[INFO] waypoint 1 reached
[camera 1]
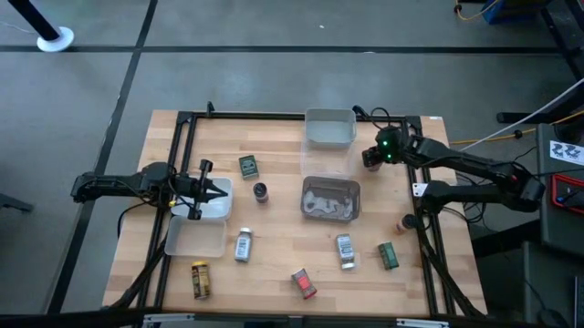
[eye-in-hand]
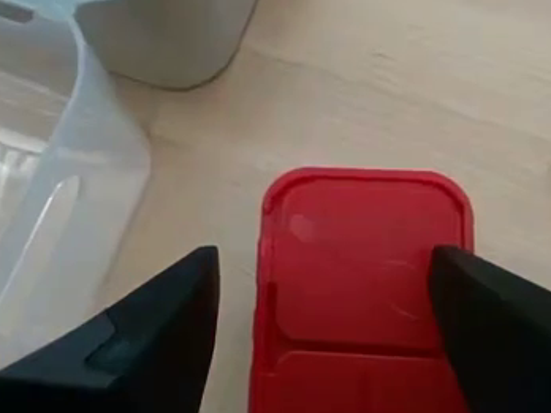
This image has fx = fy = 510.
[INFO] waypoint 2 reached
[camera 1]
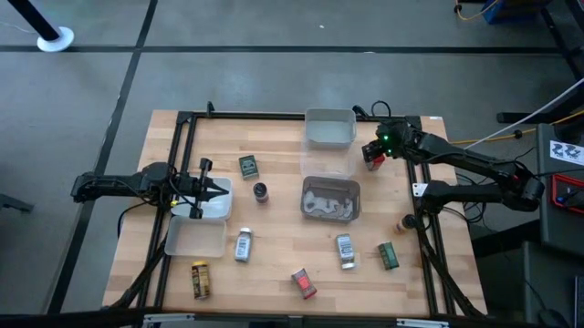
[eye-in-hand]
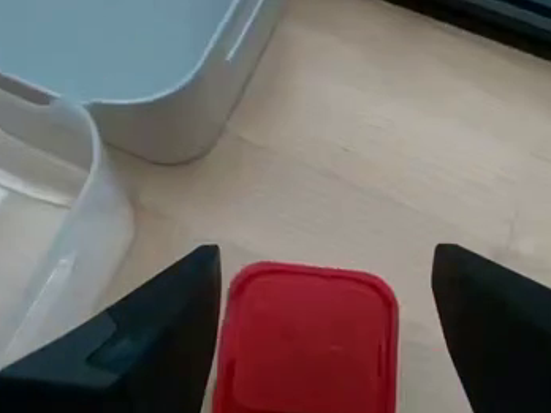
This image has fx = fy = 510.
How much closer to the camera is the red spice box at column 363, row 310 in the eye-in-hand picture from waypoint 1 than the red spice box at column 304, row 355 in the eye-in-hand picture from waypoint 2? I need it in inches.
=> 0.9
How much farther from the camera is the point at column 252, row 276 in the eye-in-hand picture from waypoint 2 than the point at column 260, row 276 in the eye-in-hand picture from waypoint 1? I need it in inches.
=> 1.1
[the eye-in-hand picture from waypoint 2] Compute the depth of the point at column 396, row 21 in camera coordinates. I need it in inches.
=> 10.0
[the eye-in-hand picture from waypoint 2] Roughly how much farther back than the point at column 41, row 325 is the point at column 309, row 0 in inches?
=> 1.7
